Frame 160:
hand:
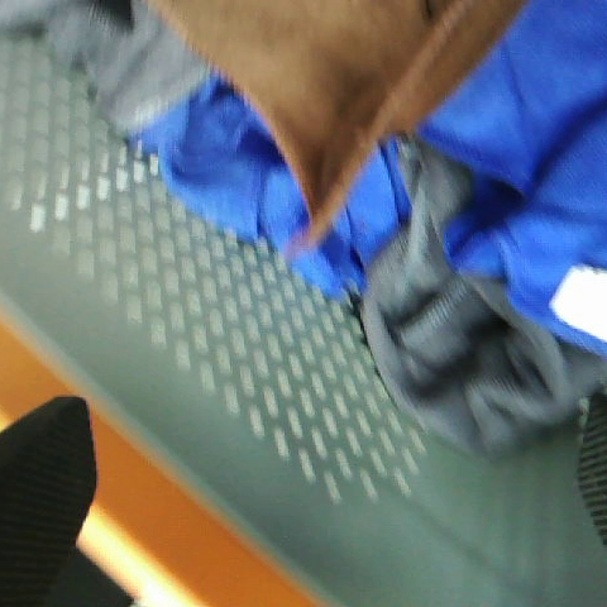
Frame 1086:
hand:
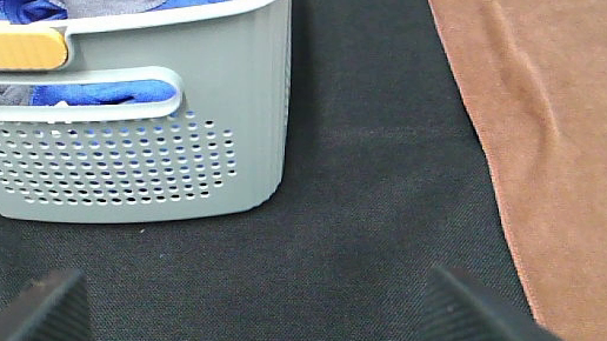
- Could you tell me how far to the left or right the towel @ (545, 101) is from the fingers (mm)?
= right 245
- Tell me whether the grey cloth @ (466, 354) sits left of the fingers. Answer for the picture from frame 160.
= No.
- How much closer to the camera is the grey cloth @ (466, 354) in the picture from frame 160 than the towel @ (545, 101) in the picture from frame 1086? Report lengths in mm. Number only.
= 240
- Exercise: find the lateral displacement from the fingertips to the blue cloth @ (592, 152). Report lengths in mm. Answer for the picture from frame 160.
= right 82
